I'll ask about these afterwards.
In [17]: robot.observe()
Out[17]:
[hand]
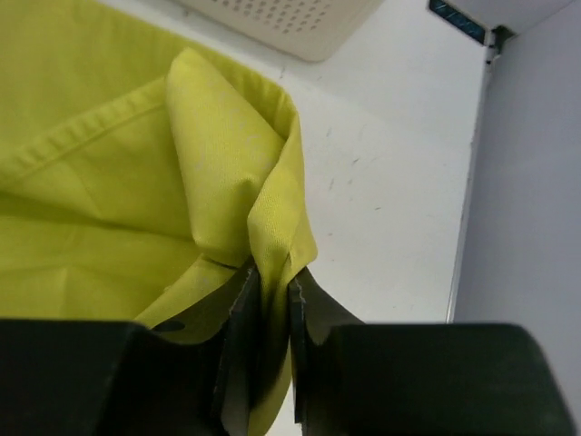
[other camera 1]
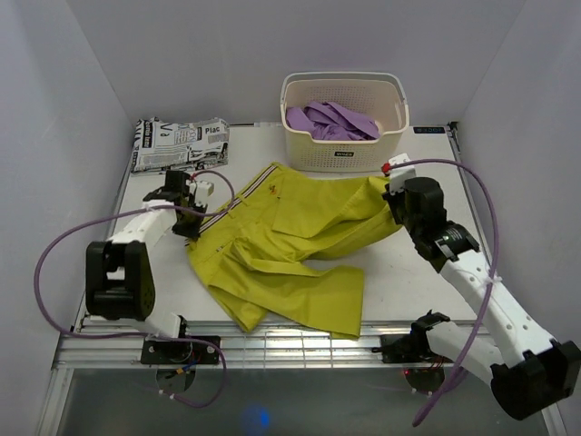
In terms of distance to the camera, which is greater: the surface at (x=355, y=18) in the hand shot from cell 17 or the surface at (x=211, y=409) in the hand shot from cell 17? The surface at (x=355, y=18) in the hand shot from cell 17.
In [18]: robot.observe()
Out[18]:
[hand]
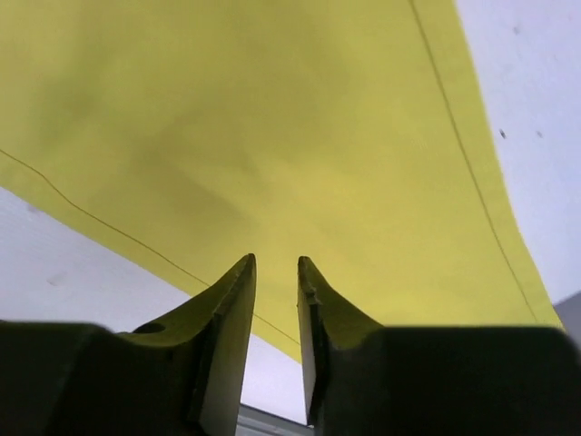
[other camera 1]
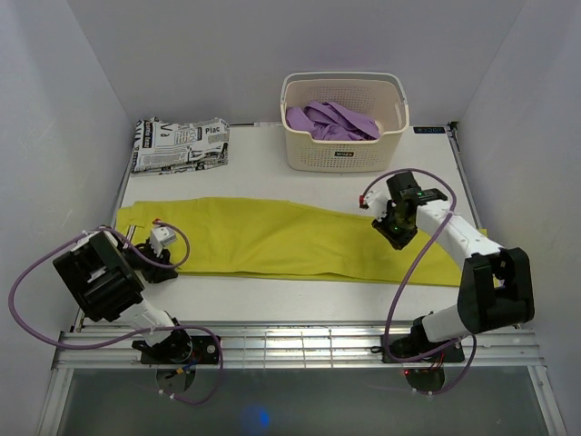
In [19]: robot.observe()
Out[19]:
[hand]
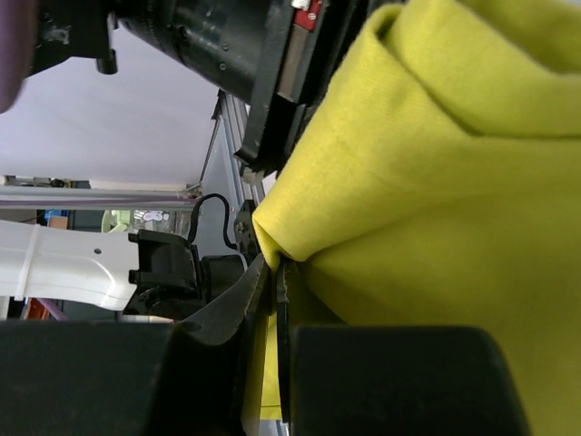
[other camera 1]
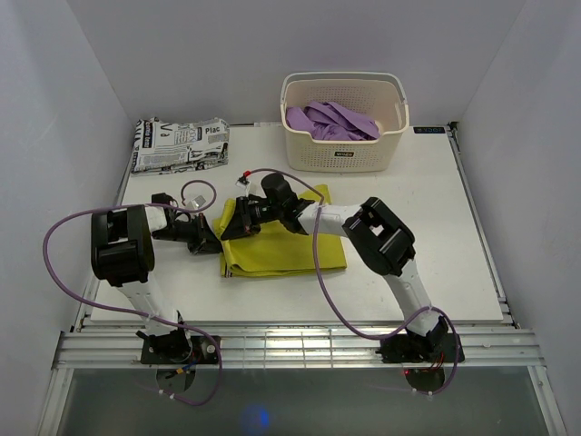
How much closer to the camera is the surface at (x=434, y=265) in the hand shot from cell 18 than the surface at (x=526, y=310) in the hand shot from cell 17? 0.148 metres.
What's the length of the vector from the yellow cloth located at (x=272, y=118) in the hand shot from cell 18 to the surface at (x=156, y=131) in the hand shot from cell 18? Approx. 0.054 metres.
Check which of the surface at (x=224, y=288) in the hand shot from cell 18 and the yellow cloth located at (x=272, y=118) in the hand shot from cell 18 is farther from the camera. The yellow cloth located at (x=272, y=118) in the hand shot from cell 18.
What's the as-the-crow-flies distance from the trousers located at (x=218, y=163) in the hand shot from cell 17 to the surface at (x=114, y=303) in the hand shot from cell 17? Approx. 0.172 metres.
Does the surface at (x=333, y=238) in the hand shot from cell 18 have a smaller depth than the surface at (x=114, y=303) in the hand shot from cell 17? Yes.
